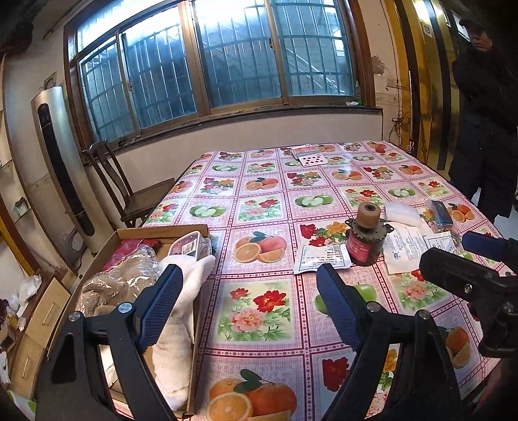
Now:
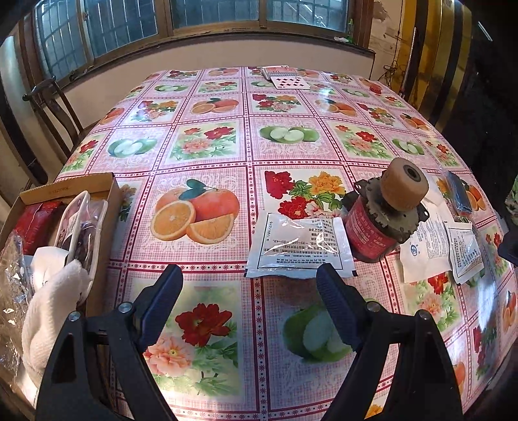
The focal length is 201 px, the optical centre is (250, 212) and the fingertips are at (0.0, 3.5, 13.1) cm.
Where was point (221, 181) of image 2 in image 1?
[274, 231]
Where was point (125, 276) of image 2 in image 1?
[218, 282]
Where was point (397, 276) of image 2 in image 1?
[385, 272]
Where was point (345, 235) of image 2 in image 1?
[347, 252]
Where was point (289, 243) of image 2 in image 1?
[315, 258]
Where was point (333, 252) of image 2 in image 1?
[340, 260]
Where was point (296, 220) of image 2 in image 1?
[319, 247]
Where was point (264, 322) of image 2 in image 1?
[304, 297]
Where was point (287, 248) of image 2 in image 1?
[314, 260]
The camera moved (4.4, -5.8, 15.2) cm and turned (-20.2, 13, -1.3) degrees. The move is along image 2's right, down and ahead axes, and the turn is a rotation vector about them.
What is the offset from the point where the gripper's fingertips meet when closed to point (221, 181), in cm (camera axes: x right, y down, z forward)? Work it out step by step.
In image 1: (274, 231)
Lens distortion: too large to triangulate
Depth ≈ 22.9 cm
Right of the camera ≈ -3.3 cm
Down from the camera ≈ -3.7 cm
Offset = (right, down, depth) - fingertips = (-3.3, -3.7, 22.9) - (0.0, 3.5, 13.1) = (-3.3, -7.2, 9.8) cm
Between the fingers? no
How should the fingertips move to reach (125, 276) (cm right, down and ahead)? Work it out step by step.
In image 1: (218, 282)
Lens distortion: too large to triangulate
Depth ≈ 15.7 cm
Right of the camera ≈ -11.8 cm
Down from the camera ≈ 6.1 cm
Offset = (right, down, depth) - fingertips = (-11.8, 6.1, 15.7) - (0.0, 3.5, 13.1) = (-11.8, 2.6, 2.6) cm
Between the fingers? no
